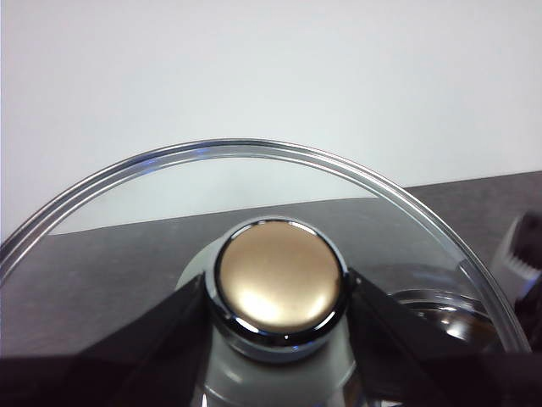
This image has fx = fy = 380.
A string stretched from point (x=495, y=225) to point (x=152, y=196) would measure 72 cm.
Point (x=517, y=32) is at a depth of 75 cm.
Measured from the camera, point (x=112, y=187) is 20 cm away.
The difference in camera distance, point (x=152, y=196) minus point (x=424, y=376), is 77 cm.
